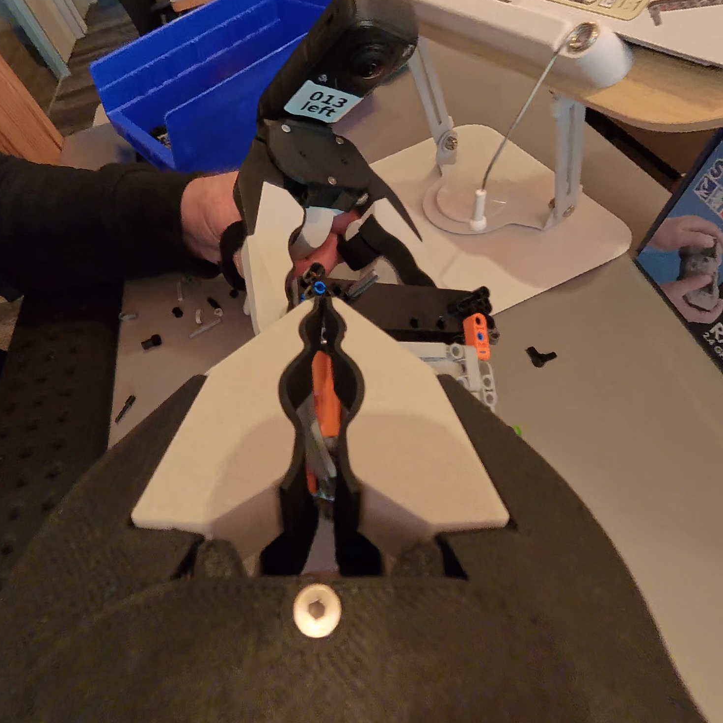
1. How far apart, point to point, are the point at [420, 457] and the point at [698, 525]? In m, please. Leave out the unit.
0.242
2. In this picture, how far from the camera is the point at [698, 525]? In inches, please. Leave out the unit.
9.4
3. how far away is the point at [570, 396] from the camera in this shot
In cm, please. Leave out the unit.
27.9
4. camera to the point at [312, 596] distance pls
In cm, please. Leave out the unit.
5.3
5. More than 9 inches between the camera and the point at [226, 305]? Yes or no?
yes
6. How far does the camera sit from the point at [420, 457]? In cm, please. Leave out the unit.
7.7
